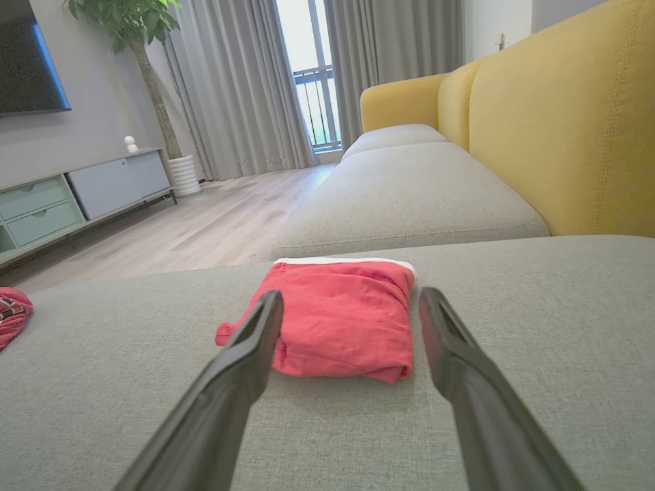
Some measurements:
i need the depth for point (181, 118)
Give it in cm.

About 379 centimetres.

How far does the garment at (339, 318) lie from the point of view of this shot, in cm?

About 25 centimetres.

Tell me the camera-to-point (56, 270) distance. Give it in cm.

About 196 centimetres.

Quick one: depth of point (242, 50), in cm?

About 360 centimetres.

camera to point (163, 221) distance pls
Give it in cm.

About 259 centimetres.

